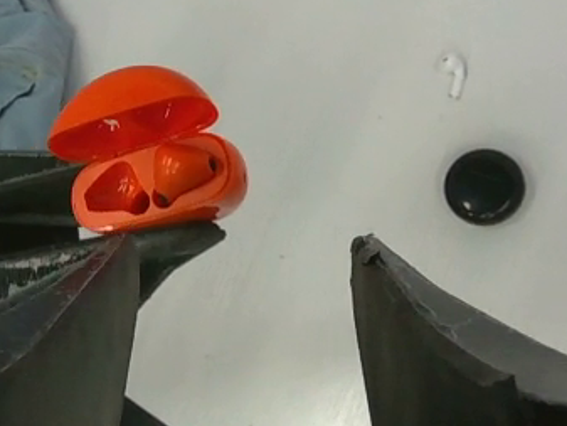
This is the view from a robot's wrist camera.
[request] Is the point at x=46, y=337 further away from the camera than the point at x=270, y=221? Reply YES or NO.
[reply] NO
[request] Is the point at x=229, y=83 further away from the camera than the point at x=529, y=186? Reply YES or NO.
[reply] YES
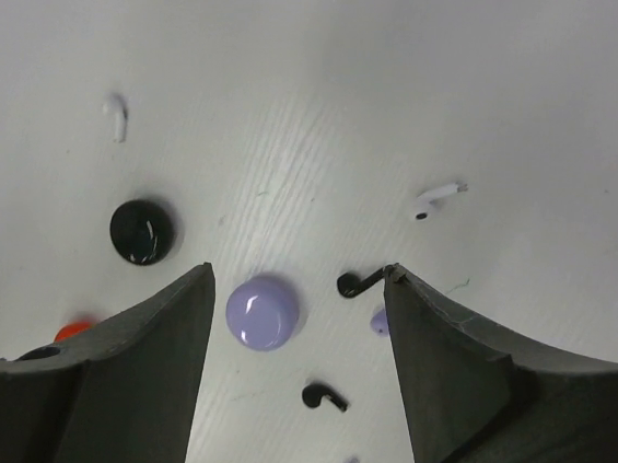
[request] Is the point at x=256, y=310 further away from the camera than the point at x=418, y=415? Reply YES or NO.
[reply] YES
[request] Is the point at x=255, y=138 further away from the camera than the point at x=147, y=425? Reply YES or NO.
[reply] YES
